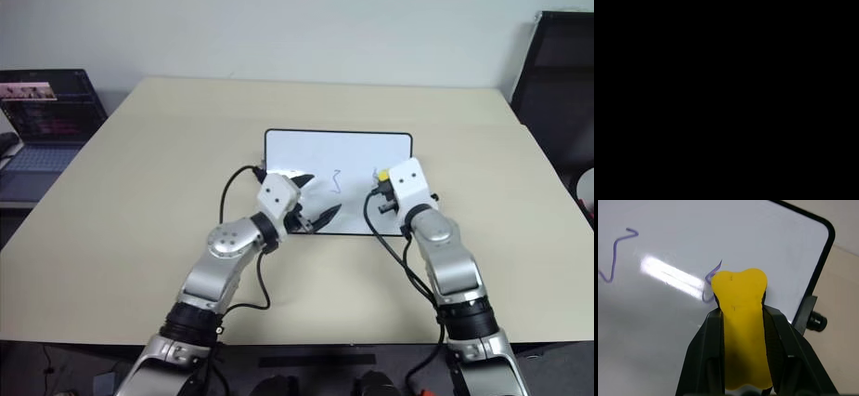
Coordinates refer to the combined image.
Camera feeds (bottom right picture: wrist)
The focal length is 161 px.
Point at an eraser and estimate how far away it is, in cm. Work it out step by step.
Pixel: (742, 323)
Opposite edges: (739, 272), (744, 385)
Apparent size = sqrt((744 - 739)^2 + (385 - 272)^2) = 113 px
True size: about 6.9 cm
Distance = focal length * true size / apparent size = 161 * 6.9 / 113 = 9.8 cm
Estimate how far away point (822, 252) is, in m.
0.128
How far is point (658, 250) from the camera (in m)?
0.131
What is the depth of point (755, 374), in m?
0.090
